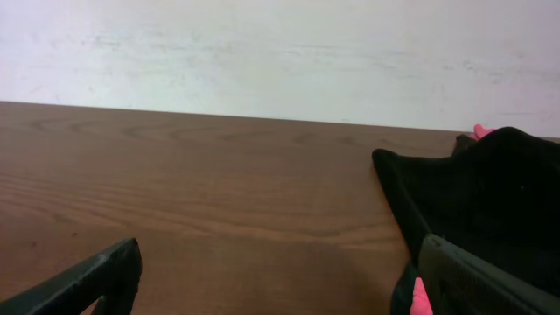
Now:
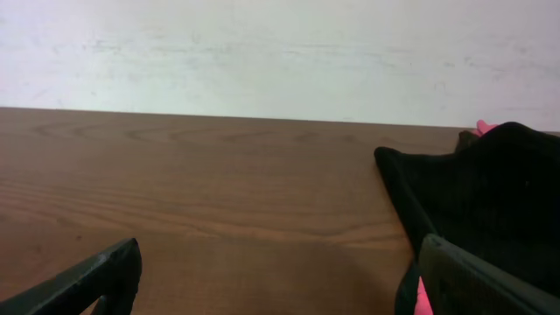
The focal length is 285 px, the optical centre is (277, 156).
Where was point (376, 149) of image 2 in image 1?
[374, 151]
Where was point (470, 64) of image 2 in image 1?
[468, 68]
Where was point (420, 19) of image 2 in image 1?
[420, 23]
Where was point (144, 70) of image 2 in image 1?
[143, 67]
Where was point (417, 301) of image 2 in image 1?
[413, 303]
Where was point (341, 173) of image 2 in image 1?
[339, 174]
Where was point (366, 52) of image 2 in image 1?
[365, 54]
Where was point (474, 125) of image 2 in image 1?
[471, 129]
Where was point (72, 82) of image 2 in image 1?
[70, 78]
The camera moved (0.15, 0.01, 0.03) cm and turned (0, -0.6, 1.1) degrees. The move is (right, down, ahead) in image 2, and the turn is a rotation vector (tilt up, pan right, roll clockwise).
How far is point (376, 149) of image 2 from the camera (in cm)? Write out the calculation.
Same point in image 1: (374, 151)
Lens distortion: small
Corrected for the turn = (374, 151) rotated by (0, 0.6, -1.1) degrees = (377, 149)
Shift in x = 377 - 376 = 1 px, too small to triangulate
Depth by eye: about 50.1 cm
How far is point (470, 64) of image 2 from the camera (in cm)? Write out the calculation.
Same point in image 1: (468, 68)
Lens distortion: small
Corrected for the turn = (468, 68) rotated by (0, 0.6, -1.1) degrees = (471, 64)
Shift in x = 471 - 470 = 1 px, too small to triangulate
Depth by eye: about 53.9 cm
